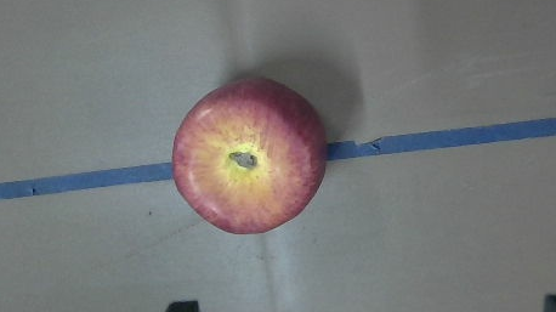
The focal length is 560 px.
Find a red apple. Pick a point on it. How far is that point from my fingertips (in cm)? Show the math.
Where the fingertips would meet: at (368, 311), depth ≈ 16.0 cm
Red apple: at (249, 145), depth ≈ 25.5 cm
Forward = object depth - fingertip depth = 25.5 - 16.0 = 9.5 cm
Right of the fingertips ≈ -4.7 cm
Down from the fingertips ≈ -4.1 cm
Distance = √(forward² + right² + down²) = √(9.5² + (-4.7)² + (-4.1)²) = 11.4 cm
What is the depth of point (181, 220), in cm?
32.9
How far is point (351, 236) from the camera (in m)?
0.323
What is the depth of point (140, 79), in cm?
31.4
